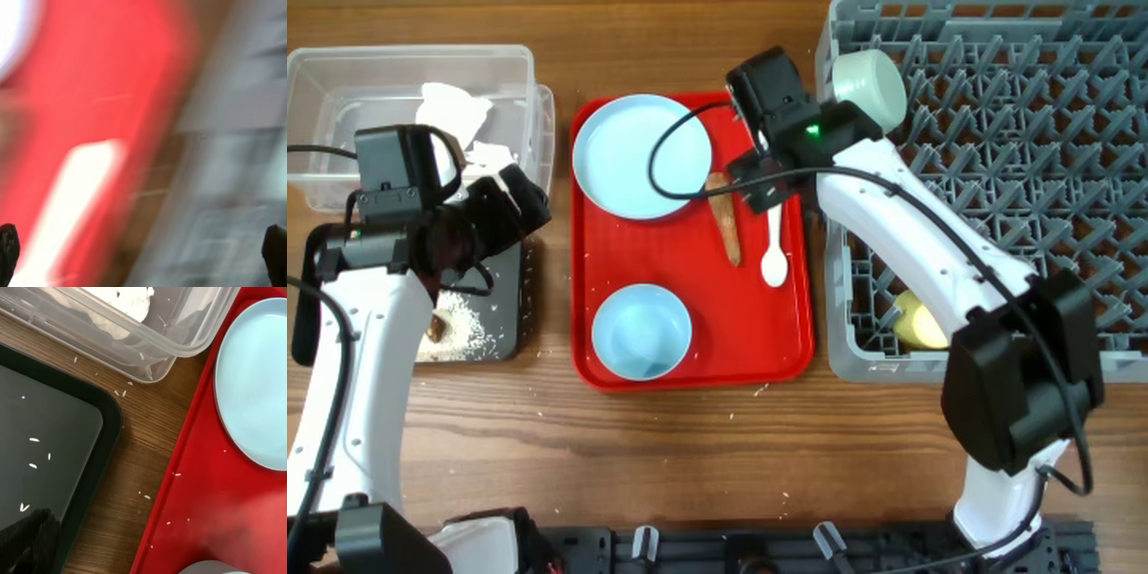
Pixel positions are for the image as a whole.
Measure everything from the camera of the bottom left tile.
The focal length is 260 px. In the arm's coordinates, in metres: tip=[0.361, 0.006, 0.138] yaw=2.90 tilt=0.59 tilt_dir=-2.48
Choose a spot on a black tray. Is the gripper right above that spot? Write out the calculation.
Black tray: pixel (47, 422)
Going straight down, the gripper lands at: (118, 466)
Error right in the picture ≈ -0.058 m
Error up in the picture ≈ 0.038 m
Picture right, in the arm's axes = (cos(yaw), sin(yaw)) = (cos(2.90), sin(2.90)) = (-0.971, 0.239)
Picture up, in the arm's axes = (-sin(yaw), cos(yaw)) = (-0.239, -0.971)
Move = error right × picture right + error up × picture up = -0.058 × (-0.971, 0.239) + 0.038 × (-0.239, -0.971) = (0.047, -0.051) m
Target = tip + move = (0.361, 0.006) + (0.047, -0.051) = (0.408, -0.045) m
Distance to move = √(0.047² + (-0.051)²) = 0.069 m
Lined up (within 0.02 m)? 0.069 ≥ 0.02, so no
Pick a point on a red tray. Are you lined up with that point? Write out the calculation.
Red tray: pixel (198, 486)
Going straight down, the gripper lands at: (118, 466)
Error right in the picture ≈ 0.079 m
Error up in the picture ≈ -0.024 m
Picture right, in the arm's axes = (cos(yaw), sin(yaw)) = (cos(2.90), sin(2.90)) = (-0.971, 0.239)
Picture up, in the arm's axes = (-sin(yaw), cos(yaw)) = (-0.239, -0.971)
Move = error right × picture right + error up × picture up = 0.079 × (-0.971, 0.239) + (-0.024) × (-0.239, -0.971) = (-0.071, 0.042) m
Target = tip + move = (0.361, 0.006) + (-0.071, 0.042) = (0.290, 0.048) m
Distance to move = √((-0.071)² + 0.042²) = 0.082 m
Lined up (within 0.02 m)? 0.082 ≥ 0.02, so no
